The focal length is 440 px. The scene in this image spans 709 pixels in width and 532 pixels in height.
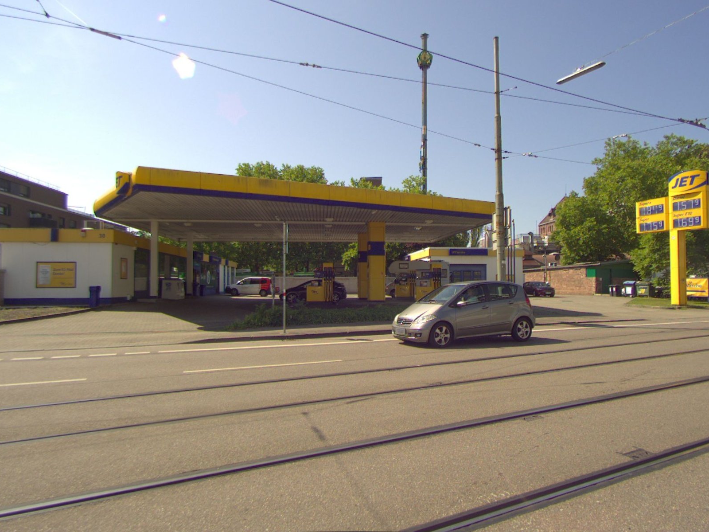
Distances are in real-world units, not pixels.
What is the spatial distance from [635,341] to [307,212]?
16361 millimetres

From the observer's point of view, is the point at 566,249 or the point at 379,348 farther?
the point at 566,249

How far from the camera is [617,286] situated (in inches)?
1605

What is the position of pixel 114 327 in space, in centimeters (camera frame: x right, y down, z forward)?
(-799, 197, 1457)

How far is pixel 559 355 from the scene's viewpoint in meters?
8.84

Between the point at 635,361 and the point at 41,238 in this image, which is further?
the point at 41,238

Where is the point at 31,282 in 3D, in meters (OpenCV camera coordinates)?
(-15.43, 0.77, 21.01)

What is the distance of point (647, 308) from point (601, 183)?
121 feet

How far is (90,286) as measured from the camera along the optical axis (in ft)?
66.1

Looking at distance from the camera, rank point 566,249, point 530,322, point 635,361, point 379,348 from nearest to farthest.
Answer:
1. point 635,361
2. point 379,348
3. point 530,322
4. point 566,249

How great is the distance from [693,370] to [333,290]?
2094 cm

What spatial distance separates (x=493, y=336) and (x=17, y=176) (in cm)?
8041

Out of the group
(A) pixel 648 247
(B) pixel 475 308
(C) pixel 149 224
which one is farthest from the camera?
(A) pixel 648 247

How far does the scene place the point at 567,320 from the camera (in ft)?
57.9

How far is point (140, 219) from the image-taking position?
2590cm

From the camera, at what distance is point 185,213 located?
23875 millimetres

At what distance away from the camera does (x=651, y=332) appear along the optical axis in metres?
12.9

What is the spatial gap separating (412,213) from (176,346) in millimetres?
15509

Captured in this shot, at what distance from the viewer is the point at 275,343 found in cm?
1107

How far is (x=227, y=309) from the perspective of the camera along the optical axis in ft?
68.1

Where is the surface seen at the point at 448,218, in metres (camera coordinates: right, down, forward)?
(5.46, -2.62, 25.29)

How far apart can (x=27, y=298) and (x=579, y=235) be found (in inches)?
1945
